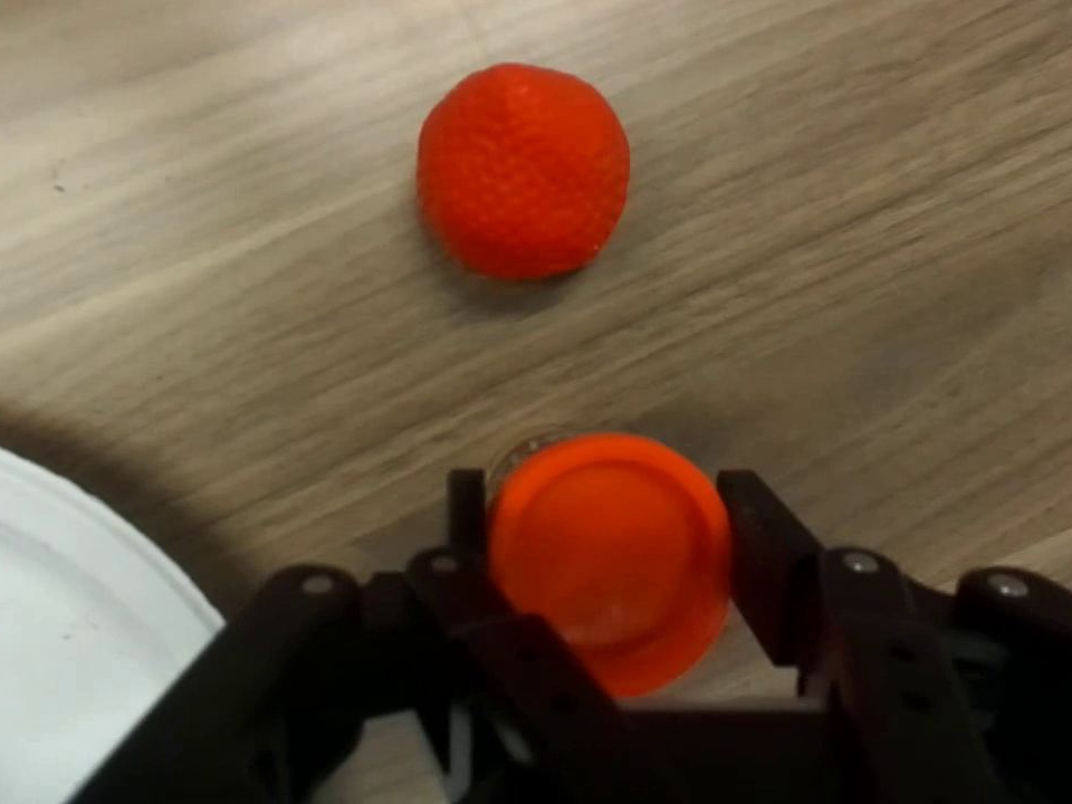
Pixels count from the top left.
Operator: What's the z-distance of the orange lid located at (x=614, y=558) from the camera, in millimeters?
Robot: 156mm.
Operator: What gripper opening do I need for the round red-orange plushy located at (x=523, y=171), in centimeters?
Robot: 4.3cm.
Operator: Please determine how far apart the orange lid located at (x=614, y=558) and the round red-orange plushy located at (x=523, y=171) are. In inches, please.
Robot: 3.0in.
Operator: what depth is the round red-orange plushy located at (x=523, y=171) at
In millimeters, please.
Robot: 155mm.
